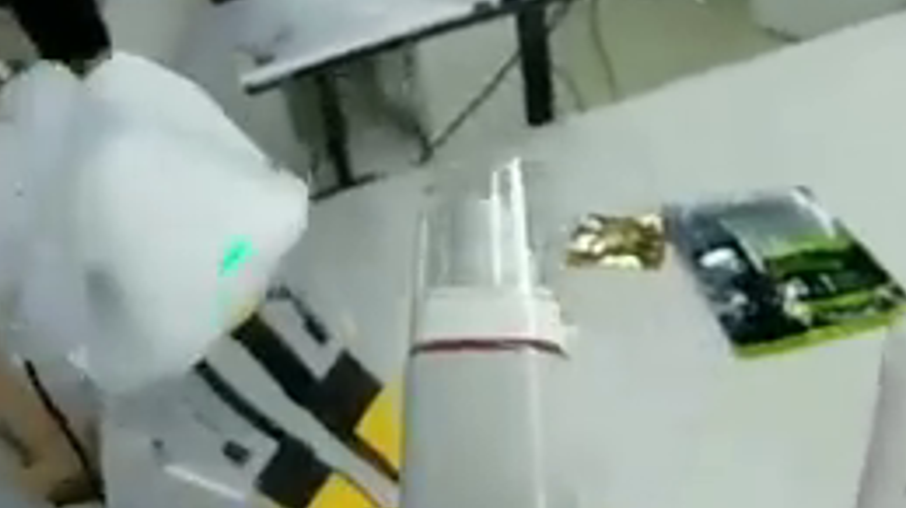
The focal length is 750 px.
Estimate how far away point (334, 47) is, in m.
0.55
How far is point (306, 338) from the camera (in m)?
0.24
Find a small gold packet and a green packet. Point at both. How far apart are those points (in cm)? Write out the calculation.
Small gold packet: at (610, 243), depth ≈ 48.6 cm
Green packet: at (788, 278), depth ≈ 42.4 cm
Gap across the image ≈ 10.3 cm
Depth gap = 48.6 - 42.4 = 6.2 cm
Distance = sqrt(gap across the image^2 + depth gap^2) = sqrt(10.3^2 + 6.2^2) = 12.0 cm
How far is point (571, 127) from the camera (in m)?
0.66
